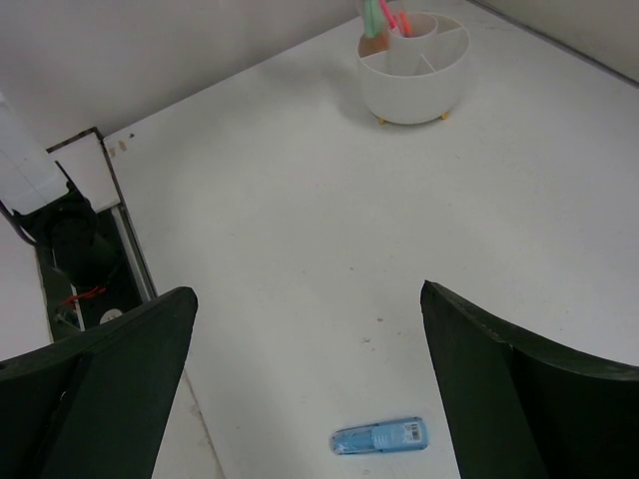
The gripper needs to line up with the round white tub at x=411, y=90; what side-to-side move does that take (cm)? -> Right 12.2cm.
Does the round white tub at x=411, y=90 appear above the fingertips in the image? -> Yes.
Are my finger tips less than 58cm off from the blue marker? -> Yes.
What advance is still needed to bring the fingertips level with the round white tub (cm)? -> 38.6cm.
